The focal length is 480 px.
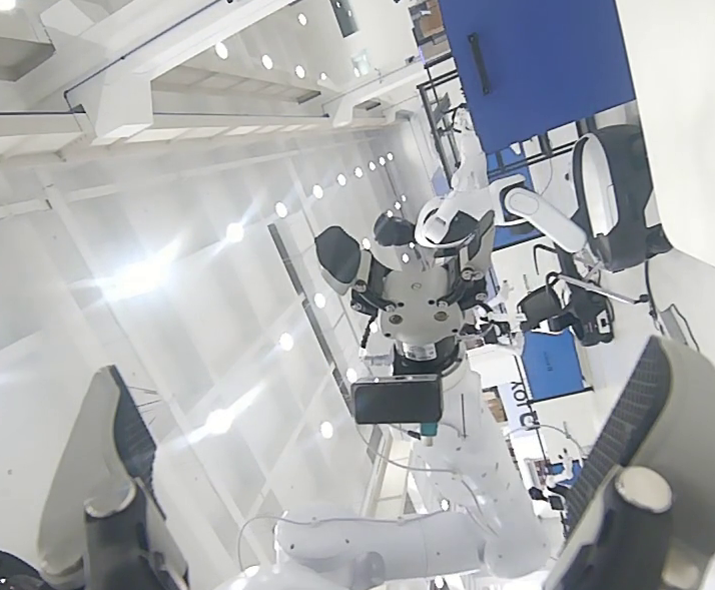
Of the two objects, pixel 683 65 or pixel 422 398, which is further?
pixel 683 65

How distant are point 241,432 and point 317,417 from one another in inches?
51.06

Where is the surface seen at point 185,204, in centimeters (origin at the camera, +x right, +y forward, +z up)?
(-183.9, 529.9, 99.2)

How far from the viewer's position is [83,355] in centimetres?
380.7

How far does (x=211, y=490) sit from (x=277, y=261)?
3.013m

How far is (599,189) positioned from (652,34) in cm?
115.7

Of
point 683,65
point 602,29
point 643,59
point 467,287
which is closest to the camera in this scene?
point 467,287

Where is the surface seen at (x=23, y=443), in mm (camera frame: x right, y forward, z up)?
(-2360, 3200, -1041)

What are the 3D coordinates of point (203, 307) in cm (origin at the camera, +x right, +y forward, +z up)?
(-158.0, 504.4, -12.2)

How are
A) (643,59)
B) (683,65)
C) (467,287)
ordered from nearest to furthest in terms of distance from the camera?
(467,287) → (683,65) → (643,59)

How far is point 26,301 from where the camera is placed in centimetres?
362.0

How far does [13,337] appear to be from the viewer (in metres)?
3.437

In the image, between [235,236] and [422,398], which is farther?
[235,236]

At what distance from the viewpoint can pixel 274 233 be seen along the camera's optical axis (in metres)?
6.432

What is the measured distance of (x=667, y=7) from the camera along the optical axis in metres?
0.519

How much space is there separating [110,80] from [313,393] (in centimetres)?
408.8

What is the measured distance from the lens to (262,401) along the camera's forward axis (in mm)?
5309

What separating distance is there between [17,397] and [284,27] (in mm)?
6388

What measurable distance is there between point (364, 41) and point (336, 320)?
4.102 meters

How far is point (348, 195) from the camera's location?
304.06 inches

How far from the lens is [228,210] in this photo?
585.4 centimetres

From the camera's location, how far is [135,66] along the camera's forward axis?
16.444 feet

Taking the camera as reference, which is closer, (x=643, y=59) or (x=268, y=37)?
(x=643, y=59)
